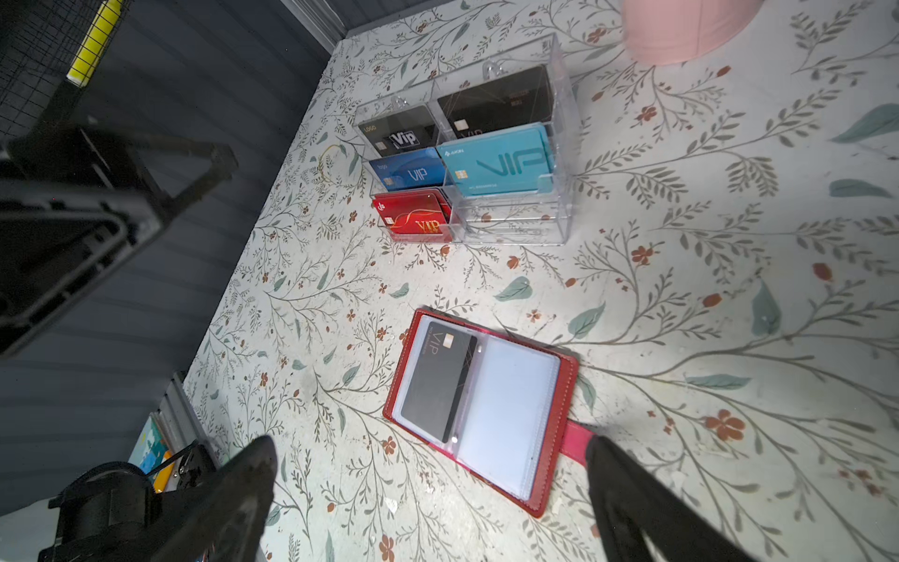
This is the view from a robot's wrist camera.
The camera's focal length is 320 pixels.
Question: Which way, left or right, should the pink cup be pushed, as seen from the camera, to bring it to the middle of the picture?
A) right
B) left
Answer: B

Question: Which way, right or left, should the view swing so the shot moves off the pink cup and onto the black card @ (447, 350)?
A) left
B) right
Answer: A

